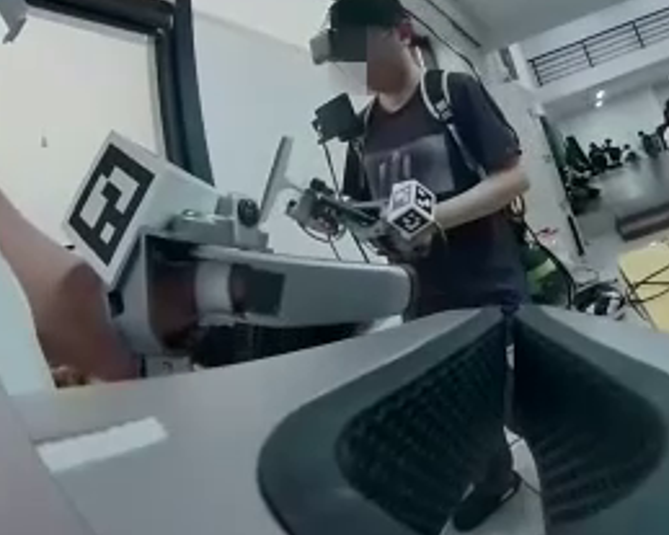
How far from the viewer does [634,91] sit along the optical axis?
3.592 m

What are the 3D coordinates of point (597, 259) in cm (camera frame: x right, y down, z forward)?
(226.0, 7.4, 301.7)

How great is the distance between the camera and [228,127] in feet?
5.016

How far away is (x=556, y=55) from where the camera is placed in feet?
12.660

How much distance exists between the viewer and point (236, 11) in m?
1.610

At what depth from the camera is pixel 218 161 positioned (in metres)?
1.476

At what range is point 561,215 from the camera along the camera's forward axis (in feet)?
9.447

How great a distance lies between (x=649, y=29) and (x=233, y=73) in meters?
5.030

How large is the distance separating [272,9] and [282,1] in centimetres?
11.8

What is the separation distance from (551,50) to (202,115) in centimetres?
452.7

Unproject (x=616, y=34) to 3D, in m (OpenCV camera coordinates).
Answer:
(3.399, -2.800, 3.391)

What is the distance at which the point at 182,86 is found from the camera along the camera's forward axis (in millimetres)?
1258

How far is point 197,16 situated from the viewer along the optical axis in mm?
1447

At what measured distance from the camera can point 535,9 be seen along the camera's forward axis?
10.728 feet

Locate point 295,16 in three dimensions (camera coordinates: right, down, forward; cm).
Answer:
(-30.4, -129.5, 192.4)
